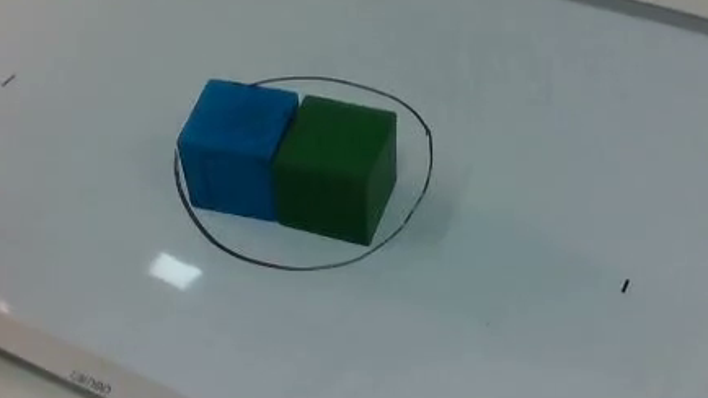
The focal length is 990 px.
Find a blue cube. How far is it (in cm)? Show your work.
Pixel: (232, 149)
Opposite edges: (222, 211), (245, 86)
Span in pixels = √((245 − 222)² + (211 − 86)²) = 127 px
True span ≈ 6.5 cm
Depth = focal length × true span / span in pixels = 990 × 6.5 / 127 = 50.7 cm
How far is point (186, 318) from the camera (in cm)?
47.8
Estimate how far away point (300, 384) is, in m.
0.450
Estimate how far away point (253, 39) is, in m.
0.624
